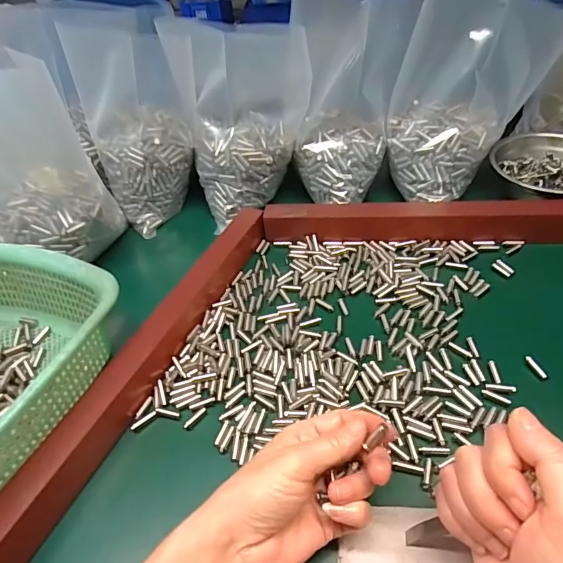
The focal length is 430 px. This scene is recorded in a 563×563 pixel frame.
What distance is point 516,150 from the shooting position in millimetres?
501

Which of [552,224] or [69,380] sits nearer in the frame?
[69,380]

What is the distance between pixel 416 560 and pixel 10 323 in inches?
16.09

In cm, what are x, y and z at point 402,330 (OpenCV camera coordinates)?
(10.8, 4.4, 38.4)

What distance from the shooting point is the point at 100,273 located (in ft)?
1.175

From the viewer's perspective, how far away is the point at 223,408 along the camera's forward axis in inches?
13.60

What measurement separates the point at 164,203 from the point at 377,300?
0.291 meters

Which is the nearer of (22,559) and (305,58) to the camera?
(22,559)

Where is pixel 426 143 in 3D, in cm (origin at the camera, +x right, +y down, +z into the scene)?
(15.8, -15.0, 46.6)

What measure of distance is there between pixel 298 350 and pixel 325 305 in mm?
59

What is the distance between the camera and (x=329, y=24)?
440 millimetres

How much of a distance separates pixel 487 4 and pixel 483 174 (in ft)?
0.594

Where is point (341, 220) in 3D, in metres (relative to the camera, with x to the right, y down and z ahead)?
(0.065, -0.067, 0.472)

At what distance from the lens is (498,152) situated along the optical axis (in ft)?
1.650

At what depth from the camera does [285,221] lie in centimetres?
47.3

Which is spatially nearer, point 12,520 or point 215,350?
point 12,520

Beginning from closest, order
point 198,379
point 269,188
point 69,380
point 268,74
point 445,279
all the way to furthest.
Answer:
point 69,380 < point 198,379 < point 445,279 < point 268,74 < point 269,188

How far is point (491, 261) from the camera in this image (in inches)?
17.09

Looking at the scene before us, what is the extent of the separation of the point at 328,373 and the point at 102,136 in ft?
1.276

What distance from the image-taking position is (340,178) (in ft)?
1.604

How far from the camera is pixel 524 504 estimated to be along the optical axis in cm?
19.7

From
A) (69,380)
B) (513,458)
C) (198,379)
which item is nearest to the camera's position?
(513,458)

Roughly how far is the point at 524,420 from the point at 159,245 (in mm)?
483
